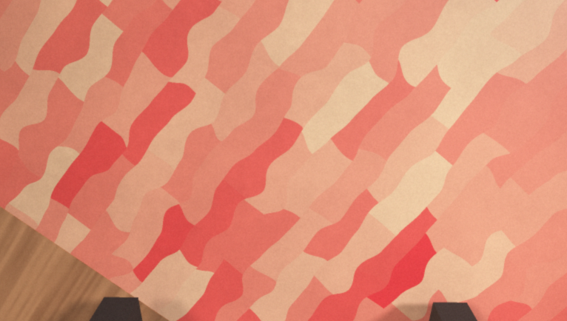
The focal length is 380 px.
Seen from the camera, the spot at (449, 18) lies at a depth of 5 inches.
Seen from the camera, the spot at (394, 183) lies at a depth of 5 inches.
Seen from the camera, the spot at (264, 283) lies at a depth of 6 inches.
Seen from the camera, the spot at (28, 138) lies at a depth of 6 inches.
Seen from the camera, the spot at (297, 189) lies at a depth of 6 inches.
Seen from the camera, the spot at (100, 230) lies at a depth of 6 inches.
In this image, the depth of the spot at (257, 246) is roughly 6 inches.
